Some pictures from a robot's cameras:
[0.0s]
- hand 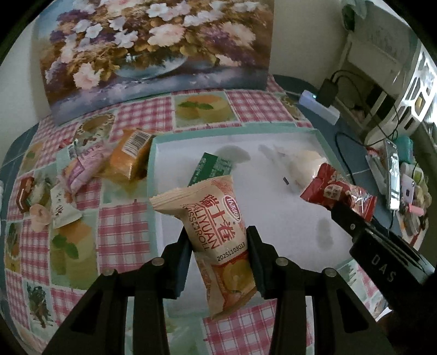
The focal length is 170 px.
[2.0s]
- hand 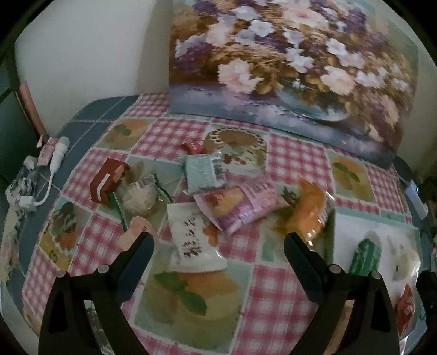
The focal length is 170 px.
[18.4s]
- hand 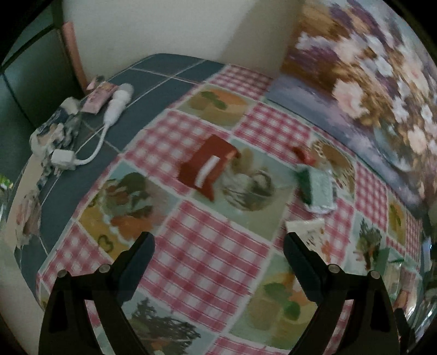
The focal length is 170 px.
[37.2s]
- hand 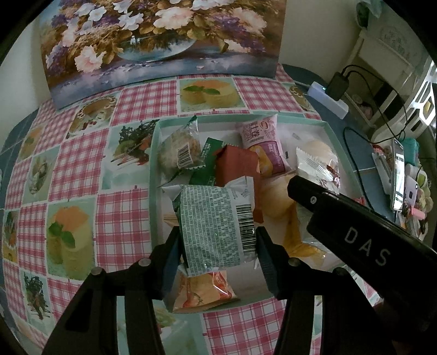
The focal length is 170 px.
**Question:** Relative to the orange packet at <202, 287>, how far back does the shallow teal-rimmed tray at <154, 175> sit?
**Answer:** 6cm

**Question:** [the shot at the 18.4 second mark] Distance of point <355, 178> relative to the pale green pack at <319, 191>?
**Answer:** 14cm

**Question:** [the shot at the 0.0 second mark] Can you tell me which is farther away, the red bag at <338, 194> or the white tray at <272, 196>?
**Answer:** the white tray

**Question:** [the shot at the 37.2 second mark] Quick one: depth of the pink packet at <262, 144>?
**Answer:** 19cm

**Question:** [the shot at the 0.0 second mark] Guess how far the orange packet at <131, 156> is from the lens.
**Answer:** 20cm

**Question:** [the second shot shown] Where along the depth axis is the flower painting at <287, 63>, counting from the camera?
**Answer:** 23cm

